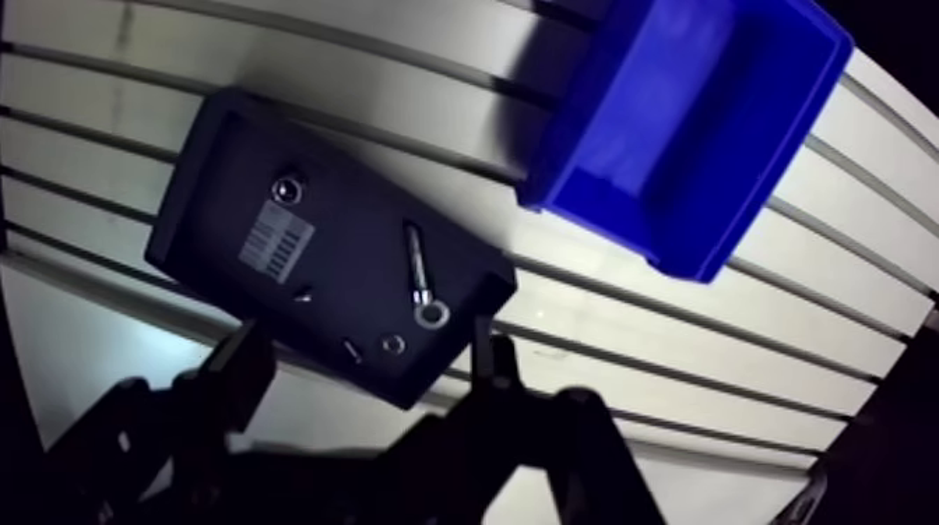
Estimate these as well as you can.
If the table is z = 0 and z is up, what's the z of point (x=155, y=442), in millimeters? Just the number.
215

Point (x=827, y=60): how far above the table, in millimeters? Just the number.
69

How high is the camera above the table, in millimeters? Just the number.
298

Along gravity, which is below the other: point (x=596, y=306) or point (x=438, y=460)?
point (x=596, y=306)

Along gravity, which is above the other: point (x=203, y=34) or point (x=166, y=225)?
point (x=166, y=225)

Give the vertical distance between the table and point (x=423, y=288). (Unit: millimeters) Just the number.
18

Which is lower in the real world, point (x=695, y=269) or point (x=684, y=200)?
point (x=684, y=200)

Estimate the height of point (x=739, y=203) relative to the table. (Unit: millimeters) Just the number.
66

